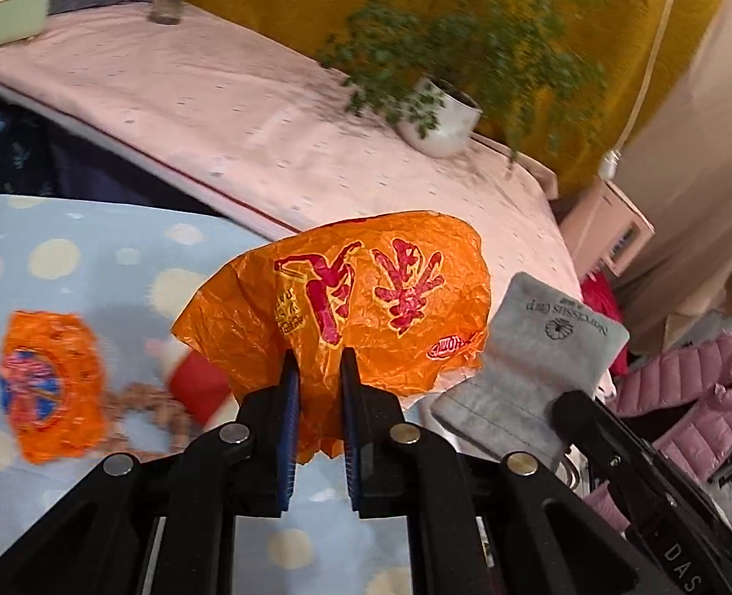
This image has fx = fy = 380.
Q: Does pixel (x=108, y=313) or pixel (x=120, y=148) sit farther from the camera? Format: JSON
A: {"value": "pixel (x=120, y=148)"}
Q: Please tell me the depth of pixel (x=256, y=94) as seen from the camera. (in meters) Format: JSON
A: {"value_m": 0.589}
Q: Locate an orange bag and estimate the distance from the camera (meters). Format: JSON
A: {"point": [356, 304], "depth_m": 0.125}
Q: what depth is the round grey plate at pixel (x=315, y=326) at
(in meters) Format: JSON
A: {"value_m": null}
